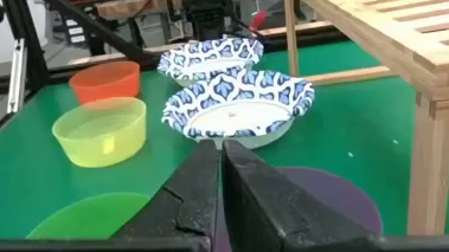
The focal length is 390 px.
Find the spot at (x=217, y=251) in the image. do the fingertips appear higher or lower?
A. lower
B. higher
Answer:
B
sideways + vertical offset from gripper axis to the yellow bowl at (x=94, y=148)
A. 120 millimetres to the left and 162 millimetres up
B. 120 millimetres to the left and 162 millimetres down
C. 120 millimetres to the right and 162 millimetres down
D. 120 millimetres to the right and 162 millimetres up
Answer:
B
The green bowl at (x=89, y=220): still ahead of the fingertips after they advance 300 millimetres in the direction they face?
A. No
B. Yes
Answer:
A
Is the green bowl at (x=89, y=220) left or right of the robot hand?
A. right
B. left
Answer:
B
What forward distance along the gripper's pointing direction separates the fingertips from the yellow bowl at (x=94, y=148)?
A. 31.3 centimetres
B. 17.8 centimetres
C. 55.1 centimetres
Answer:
A
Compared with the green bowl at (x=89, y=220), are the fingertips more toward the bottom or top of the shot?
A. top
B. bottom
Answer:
A
